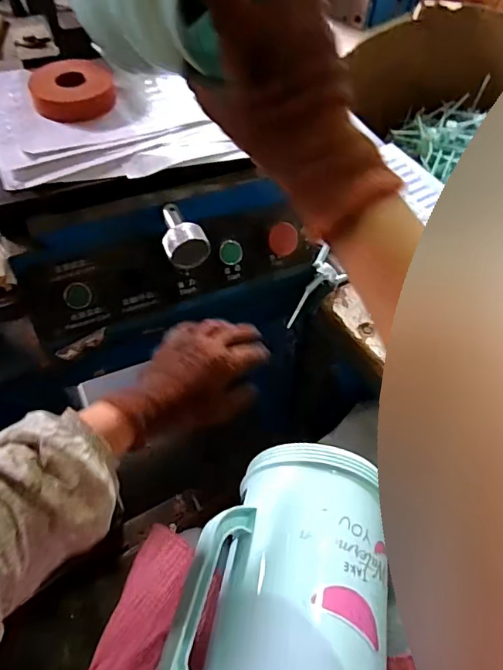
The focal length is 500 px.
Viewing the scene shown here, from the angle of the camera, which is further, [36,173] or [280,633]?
[36,173]

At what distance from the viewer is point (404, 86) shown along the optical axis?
133.4 centimetres

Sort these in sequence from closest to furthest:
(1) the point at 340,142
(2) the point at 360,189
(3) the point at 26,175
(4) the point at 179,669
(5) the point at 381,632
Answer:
1. (2) the point at 360,189
2. (1) the point at 340,142
3. (4) the point at 179,669
4. (5) the point at 381,632
5. (3) the point at 26,175

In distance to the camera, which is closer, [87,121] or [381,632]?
[381,632]

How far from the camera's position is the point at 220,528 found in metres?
0.433

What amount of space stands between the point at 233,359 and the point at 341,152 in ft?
0.664

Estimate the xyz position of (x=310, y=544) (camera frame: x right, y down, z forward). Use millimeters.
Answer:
(50, 180, 424)

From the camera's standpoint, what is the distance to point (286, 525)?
43.6cm

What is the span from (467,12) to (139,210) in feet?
3.414

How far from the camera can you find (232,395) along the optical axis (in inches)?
18.21

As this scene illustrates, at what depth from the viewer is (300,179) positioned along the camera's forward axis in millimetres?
281

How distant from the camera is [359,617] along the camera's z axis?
394 mm

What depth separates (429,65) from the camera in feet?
4.239

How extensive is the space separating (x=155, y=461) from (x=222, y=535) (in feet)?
2.290

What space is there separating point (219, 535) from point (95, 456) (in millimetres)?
143

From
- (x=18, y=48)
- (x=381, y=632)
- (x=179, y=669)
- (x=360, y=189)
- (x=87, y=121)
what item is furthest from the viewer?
(x=18, y=48)

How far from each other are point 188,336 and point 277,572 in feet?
0.703

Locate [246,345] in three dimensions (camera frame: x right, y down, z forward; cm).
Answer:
(-0.5, 1.0, 46.0)

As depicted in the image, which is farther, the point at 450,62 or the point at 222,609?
the point at 450,62

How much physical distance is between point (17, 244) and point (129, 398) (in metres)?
0.252

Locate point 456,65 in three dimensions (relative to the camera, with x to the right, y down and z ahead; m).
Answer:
(0.507, -0.667, 1.274)

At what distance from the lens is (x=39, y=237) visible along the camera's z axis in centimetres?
52.5

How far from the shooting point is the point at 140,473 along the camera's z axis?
3.505ft
